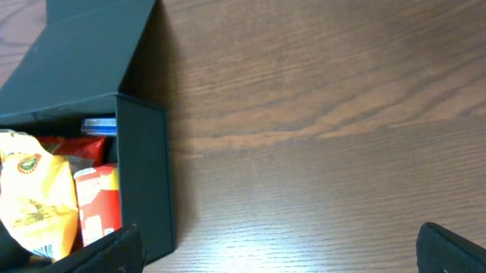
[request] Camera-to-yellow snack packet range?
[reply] Approx. 315 mm.
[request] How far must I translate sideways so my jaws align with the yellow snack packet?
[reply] Left: 267 mm.
